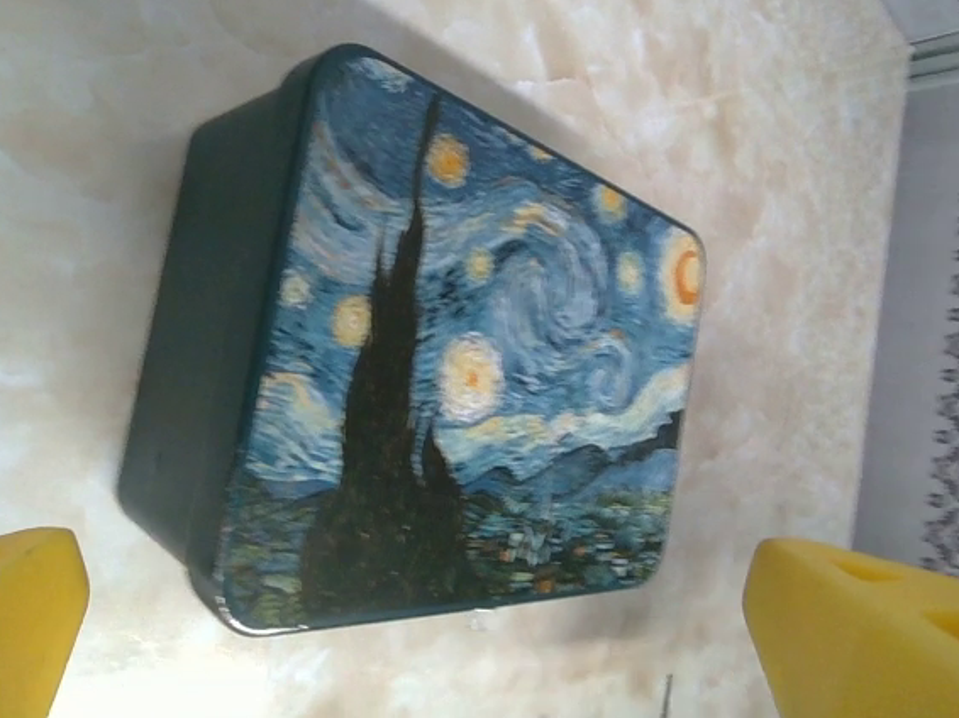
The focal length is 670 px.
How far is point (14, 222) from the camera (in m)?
0.170
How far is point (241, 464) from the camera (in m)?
0.133
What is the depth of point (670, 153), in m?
0.369
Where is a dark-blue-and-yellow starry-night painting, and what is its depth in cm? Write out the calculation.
Location: (461, 437)
Endpoints: (426, 612), (526, 139)
Span in the image = sqrt((526 - 426)^2 + (612 - 139)^2) = 483 px
True span ≈ 12.6 cm
Depth = focal length * true span / span in the image = 670 * 12.6 / 483 = 17.5 cm
